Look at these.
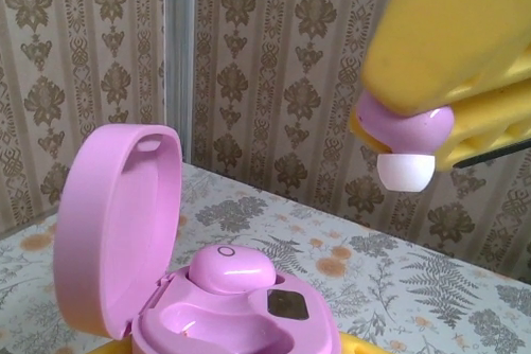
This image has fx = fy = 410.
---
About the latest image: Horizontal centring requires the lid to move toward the right.
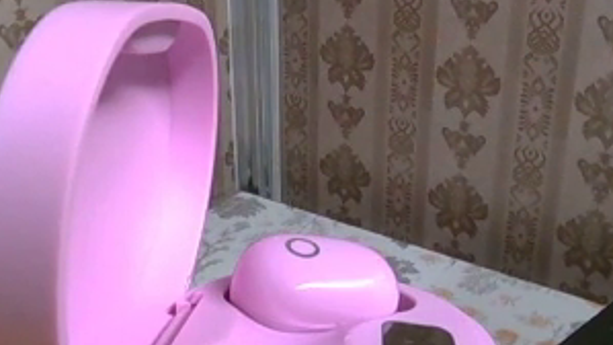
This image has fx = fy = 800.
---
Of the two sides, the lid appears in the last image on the left.
